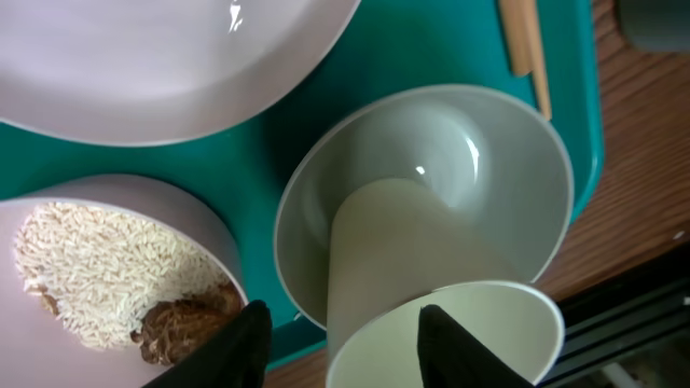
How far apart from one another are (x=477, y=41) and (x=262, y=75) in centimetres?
9.3

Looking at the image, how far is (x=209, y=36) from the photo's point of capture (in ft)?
0.438

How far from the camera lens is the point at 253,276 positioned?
0.192 m

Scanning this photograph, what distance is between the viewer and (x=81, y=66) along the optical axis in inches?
5.17

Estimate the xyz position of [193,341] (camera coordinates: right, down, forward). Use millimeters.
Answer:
(-66, 63, 149)

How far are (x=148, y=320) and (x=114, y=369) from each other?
0.039 m

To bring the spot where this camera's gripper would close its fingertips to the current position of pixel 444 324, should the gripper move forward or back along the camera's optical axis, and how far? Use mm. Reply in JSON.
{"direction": "back", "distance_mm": 17}

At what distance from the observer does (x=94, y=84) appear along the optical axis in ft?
0.437

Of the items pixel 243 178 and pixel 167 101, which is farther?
pixel 243 178

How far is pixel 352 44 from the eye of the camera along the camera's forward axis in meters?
0.145

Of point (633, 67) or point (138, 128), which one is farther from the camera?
point (633, 67)

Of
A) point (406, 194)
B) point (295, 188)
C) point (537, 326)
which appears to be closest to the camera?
point (537, 326)

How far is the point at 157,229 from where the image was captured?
15.7 centimetres

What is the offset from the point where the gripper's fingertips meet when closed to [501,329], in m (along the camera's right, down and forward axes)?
(0.055, 0.013, 0.025)

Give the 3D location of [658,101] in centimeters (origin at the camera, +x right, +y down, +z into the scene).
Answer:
(16.1, -4.8, 17.9)

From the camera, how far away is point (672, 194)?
0.682 feet

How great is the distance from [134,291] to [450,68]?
17.9cm

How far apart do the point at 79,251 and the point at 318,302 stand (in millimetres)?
112

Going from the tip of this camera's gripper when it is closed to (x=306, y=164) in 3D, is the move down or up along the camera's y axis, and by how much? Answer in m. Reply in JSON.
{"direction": "up", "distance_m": 0.044}

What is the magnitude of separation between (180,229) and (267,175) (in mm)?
52

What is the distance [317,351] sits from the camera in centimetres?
22.9

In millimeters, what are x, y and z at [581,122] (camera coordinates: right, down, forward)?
(111, -34, 164)

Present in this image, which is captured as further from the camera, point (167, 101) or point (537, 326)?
point (167, 101)

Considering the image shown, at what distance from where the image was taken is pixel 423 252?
10.5 cm

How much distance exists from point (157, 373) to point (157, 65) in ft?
0.503

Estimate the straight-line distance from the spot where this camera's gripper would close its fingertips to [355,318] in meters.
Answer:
0.004

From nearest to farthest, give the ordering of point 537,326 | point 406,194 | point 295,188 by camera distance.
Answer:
point 537,326 → point 295,188 → point 406,194
